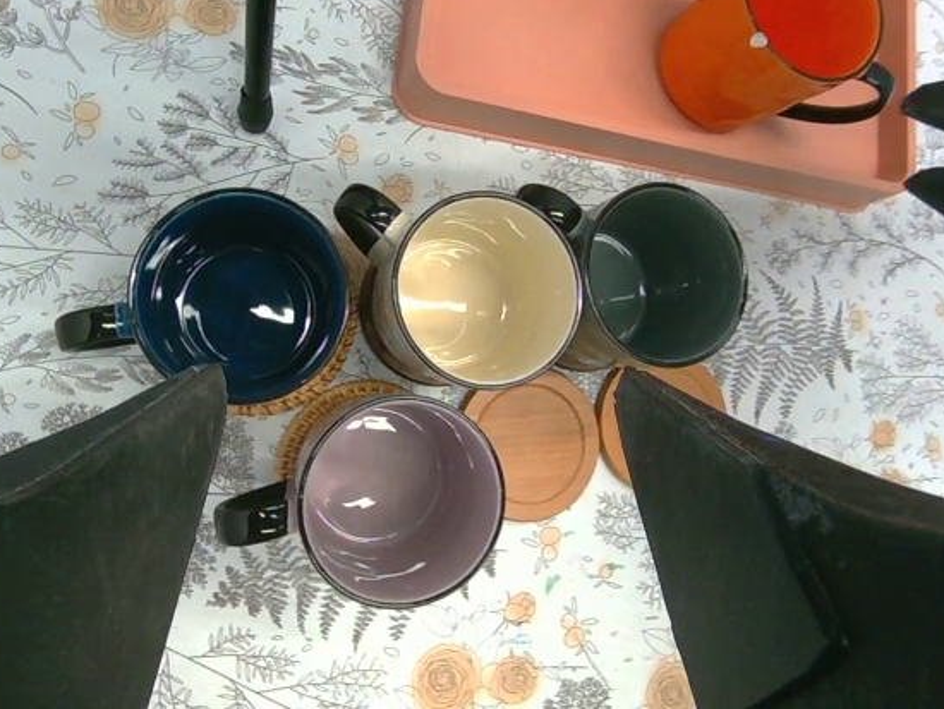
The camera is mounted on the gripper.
### If this photo were mirrored top-to-bottom, would the lilac mug seen at (393, 498) appear on the right or left of the orange cup?
left

### Was the camera aimed too far right to have the orange cup centred?
no

